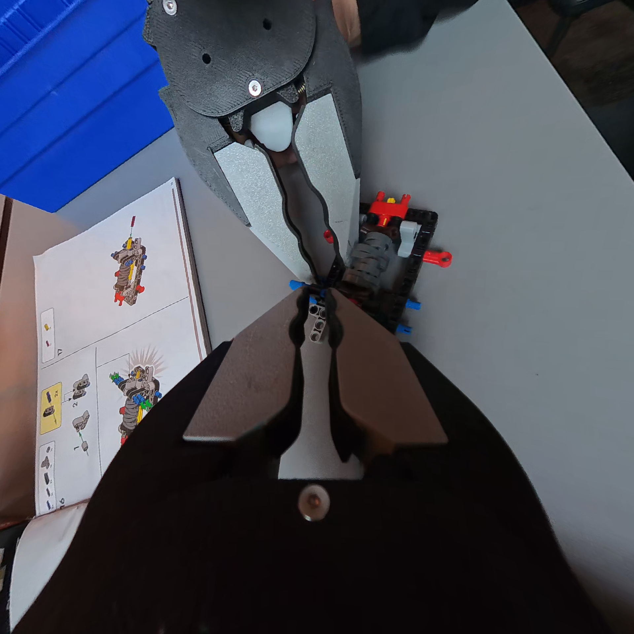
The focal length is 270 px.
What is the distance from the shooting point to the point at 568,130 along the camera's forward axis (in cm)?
16.4

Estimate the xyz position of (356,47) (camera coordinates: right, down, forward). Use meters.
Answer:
(0.035, -0.236, 0.232)

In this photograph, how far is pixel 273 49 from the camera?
0.390ft

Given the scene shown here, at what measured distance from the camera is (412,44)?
21.5 centimetres

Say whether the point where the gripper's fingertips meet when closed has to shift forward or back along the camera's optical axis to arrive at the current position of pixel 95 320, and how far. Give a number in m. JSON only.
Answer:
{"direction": "forward", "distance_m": 0.101}

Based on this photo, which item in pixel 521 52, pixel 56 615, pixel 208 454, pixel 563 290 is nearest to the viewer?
pixel 56 615

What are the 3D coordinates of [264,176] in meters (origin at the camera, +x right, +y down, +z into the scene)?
(-0.029, -0.077, 0.145)

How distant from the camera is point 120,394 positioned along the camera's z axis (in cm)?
22.3

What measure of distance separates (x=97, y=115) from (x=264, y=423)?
345mm

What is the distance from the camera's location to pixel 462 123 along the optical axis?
187 mm

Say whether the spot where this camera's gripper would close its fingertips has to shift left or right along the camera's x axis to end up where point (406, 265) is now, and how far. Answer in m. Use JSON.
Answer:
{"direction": "right", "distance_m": 0.057}

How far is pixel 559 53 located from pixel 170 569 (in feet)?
4.757

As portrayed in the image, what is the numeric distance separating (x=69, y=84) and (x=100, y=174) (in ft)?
0.310

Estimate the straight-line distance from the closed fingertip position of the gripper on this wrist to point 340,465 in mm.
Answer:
108

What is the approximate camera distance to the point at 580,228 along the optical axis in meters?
0.152

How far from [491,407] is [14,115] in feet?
1.401

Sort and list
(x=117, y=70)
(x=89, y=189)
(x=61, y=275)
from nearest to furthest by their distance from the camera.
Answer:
(x=117, y=70)
(x=61, y=275)
(x=89, y=189)

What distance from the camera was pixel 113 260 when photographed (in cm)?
26.5

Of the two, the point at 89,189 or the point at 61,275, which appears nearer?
the point at 61,275

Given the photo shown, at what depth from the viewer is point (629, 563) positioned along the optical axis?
117 mm

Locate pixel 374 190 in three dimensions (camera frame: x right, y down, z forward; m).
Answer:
(0.042, -0.094, 0.197)

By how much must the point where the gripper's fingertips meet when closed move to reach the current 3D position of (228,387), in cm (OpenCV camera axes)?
(-2.6, 3.6, -7.4)

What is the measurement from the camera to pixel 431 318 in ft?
0.543

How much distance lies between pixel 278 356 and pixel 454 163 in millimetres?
185

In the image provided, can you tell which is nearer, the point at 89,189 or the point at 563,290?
the point at 563,290

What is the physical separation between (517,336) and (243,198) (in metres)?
0.173
